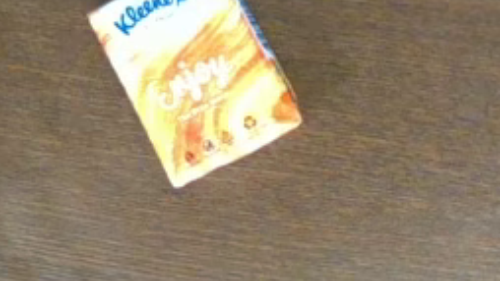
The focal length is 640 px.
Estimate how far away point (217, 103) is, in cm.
23.2
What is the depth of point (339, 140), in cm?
25.0
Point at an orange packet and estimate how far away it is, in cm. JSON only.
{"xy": [178, 30], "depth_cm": 23.3}
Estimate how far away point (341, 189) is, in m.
0.25
